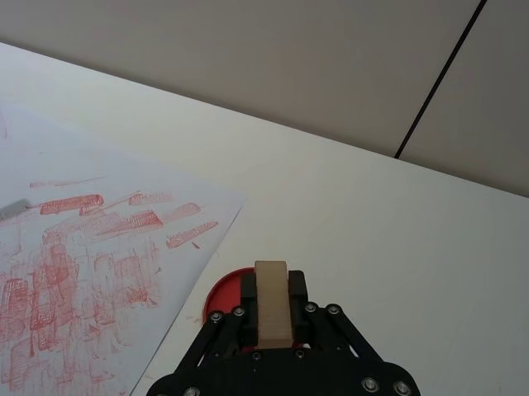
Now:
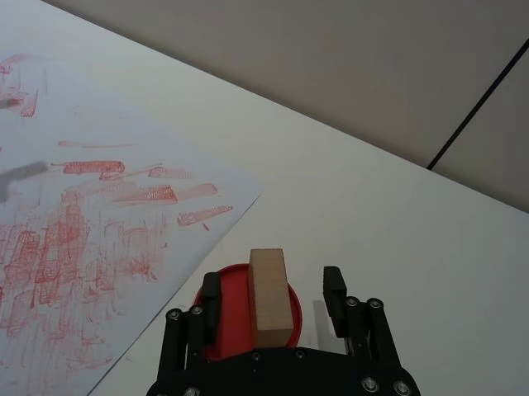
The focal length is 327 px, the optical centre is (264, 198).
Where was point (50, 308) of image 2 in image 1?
[52, 353]
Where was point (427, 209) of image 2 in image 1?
[400, 195]
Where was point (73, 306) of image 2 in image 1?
[75, 346]
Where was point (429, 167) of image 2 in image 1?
[396, 155]
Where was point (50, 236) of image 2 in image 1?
[38, 280]
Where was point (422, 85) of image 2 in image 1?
[377, 81]
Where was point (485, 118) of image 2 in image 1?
[437, 104]
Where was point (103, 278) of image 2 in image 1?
[102, 312]
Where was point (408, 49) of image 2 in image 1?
[360, 50]
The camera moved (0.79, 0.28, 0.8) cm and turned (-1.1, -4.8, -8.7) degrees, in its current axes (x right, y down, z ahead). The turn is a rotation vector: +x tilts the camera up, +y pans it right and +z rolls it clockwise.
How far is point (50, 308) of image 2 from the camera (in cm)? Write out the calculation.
Same point in image 1: (52, 353)
Lens distortion: small
Corrected for the turn = (52, 353) rotated by (1.1, 4.8, 8.7) degrees = (71, 308)
Disparity in x = 71 - 50 = 21 px
Pixels from centre = 71 - 264 = -193 px
Depth = (focal length × move right - pixels from centre × move ahead) / disparity = (327 × 0.79 - (-193) × 0.8) / 21 = (258.33 - (-154.4)) / 21 = 412.73 / 21 = 19.7 cm
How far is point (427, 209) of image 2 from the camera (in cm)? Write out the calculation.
Same point in image 1: (400, 195)
Lens distortion: small
Corrected for the turn = (400, 195) rotated by (1.1, 4.8, 8.7) degrees = (433, 212)
Disparity in x = 433 - 427 = 6 px, too small to triangulate
Depth ≈ 27.5 cm
